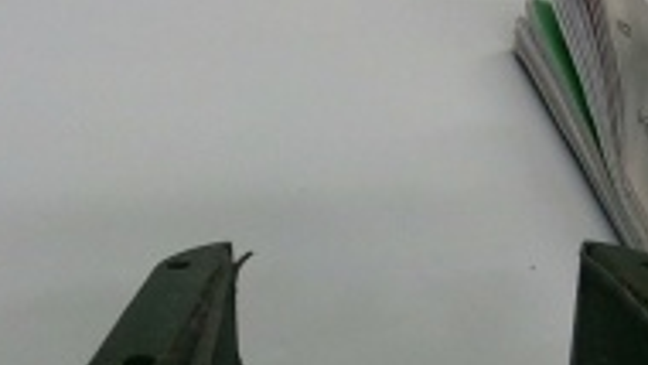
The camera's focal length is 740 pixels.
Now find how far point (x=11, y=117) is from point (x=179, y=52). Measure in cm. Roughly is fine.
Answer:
4 centimeters
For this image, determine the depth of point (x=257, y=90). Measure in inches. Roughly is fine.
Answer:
7 inches
